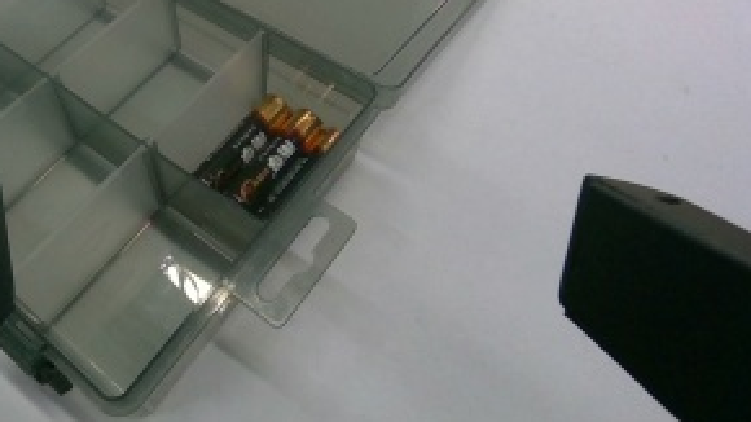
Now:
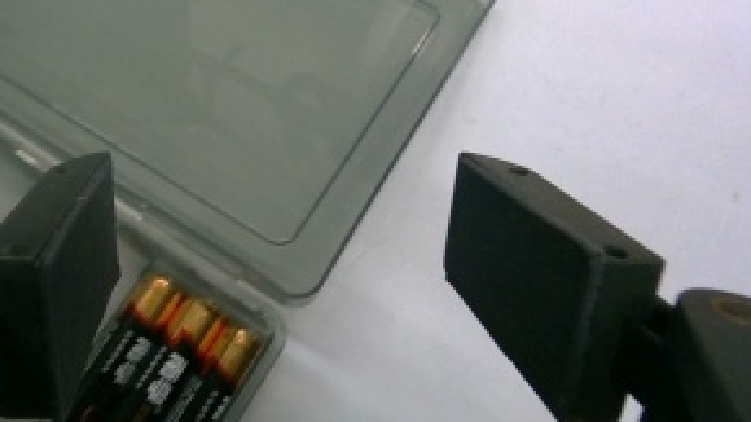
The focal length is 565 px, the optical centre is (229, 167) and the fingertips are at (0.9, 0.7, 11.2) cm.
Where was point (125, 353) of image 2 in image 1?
[250, 139]
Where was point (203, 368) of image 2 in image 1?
[308, 151]
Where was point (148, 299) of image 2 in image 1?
[268, 109]
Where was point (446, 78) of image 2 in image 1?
[479, 7]
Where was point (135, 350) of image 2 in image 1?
[257, 139]
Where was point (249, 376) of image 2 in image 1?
[336, 144]
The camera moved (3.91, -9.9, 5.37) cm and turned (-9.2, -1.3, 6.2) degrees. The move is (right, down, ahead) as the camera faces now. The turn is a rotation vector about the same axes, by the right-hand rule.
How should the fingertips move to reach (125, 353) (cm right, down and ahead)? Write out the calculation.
In image 1: (250, 139)
Lens distortion: small
With the camera's turn undone = (250, 139) rotated by (9.2, 1.3, -6.2) degrees = (255, 44)
Shift in y = 44 - 353 = -309 px
Pixels from centre = 44 - 167 = -123 px
Depth = (focal length × move down - pixels from centre × move ahead) / shift = (565 × (-9.9) - (-123) × 5.37) / (-309) = (-5593.5 - (-660.51)) / (-309) = -4932.99 / (-309) = 16.0 cm
Right of the camera = (x - centre x) × depth / focal length = (125 - 229) × 16.0 / 565 = -2.9 cm
Down from the camera = (y - centre y) × depth / focal length = (353 - 167) × 16.0 / 565 = 5.3 cm
From the fingertips = (right, down, depth) - fingertips = (-2.9, 5.3, 16.0) - (0.9, 0.7, 11.2) = (-3.8, 4.6, 4.8) cm
Would closing now pinch that exact spot? no
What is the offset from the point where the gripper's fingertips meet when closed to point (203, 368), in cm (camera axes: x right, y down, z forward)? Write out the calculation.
In image 1: (308, 151)
Lens distortion: small
With the camera's turn undone = (308, 151) rotated by (9.2, 1.3, -6.2) degrees = (316, 50)
Shift in y = 50 - 368 = -318 px
Pixels from centre = 50 - 167 = -117 px
Depth = (focal length × move down - pixels from centre × move ahead) / shift = (565 × (-9.9) - (-117) × 5.37) / (-318) = (-5593.5 - (-628.29)) / (-318) = -4965.21 / (-318) = 15.6 cm
Right of the camera = (x - centre x) × depth / focal length = (203 - 229) × 15.6 / 565 = -0.7 cm
Down from the camera = (y - centre y) × depth / focal length = (368 - 167) × 15.6 / 565 = 5.5 cm
From the fingertips = (right, down, depth) - fingertips = (-0.7, 5.5, 15.6) - (0.9, 0.7, 11.2) = (-1.6, 4.8, 4.4) cm
Would closing now pinch that exact spot? no
